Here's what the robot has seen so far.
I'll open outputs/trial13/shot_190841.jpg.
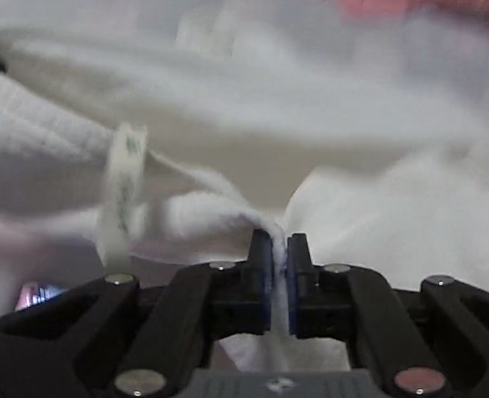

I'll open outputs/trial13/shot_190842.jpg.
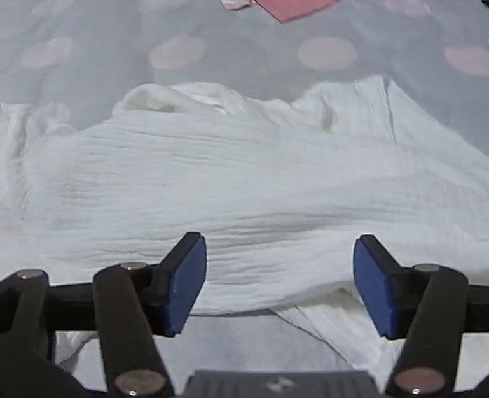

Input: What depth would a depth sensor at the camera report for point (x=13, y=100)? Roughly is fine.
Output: Maybe 47 cm.
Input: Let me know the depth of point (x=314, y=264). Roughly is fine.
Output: Looks like 31 cm.
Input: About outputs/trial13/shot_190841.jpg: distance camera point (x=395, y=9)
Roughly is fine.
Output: Roughly 62 cm.
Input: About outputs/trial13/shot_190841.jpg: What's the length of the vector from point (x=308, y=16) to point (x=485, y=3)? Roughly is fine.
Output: Looks like 33 cm.
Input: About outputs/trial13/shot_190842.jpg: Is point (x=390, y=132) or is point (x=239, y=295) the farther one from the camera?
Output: point (x=390, y=132)
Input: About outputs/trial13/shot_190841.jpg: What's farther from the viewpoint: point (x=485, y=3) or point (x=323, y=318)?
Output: Looks like point (x=485, y=3).
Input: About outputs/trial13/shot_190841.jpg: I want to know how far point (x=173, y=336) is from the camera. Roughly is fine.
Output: The camera is 7 cm from point (x=173, y=336).
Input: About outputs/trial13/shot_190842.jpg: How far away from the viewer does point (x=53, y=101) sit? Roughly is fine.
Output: Around 47 cm.
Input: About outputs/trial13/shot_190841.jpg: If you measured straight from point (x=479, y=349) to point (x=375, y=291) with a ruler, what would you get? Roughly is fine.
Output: Just about 3 cm.
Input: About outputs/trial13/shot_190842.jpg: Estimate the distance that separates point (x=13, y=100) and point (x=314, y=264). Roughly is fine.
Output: I get 37 cm.
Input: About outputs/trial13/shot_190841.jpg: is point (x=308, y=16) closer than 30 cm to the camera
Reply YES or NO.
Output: NO
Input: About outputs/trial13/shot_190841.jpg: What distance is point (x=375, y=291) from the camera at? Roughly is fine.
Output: That's 9 cm.
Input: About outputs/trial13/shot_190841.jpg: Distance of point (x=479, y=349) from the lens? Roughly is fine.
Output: It's roughly 6 cm from the lens.
